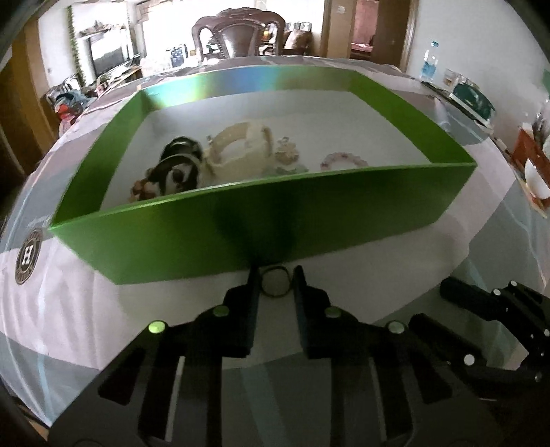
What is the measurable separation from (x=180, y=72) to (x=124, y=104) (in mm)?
450

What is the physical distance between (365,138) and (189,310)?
0.251 m

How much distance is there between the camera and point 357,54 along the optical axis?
2846mm

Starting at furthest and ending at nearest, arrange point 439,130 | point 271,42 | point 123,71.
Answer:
point 123,71
point 271,42
point 439,130

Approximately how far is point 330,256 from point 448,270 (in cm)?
11.1

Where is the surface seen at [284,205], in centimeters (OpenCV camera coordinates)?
(0.4, -0.5, 8.6)

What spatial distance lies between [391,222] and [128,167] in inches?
8.76

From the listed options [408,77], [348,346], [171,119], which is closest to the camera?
[348,346]

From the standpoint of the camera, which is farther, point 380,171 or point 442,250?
point 442,250

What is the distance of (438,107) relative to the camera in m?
0.377

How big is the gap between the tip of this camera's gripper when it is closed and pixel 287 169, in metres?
0.097

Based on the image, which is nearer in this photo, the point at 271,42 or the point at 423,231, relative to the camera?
the point at 423,231

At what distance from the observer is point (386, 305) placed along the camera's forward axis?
0.388ft

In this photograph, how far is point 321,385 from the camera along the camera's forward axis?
0.295 ft

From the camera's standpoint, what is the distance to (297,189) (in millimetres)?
80

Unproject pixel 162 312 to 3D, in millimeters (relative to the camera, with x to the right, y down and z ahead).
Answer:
(-72, 61, 112)

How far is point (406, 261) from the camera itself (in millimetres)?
138

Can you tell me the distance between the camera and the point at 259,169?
17.0 centimetres

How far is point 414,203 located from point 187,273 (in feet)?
0.487

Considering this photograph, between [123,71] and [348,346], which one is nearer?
[348,346]

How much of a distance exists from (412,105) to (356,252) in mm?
152

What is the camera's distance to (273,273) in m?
0.133

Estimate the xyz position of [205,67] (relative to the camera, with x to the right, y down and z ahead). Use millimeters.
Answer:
(-206, -440, 480)

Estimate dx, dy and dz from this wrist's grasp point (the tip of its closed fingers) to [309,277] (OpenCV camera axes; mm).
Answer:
(22, 3, 1)

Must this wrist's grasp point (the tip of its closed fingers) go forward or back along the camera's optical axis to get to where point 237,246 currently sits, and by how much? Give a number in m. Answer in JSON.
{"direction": "back", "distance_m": 0.027}

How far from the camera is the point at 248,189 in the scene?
0.243 feet

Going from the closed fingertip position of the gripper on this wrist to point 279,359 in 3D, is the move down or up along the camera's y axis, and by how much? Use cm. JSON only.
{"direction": "down", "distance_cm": 4.5}
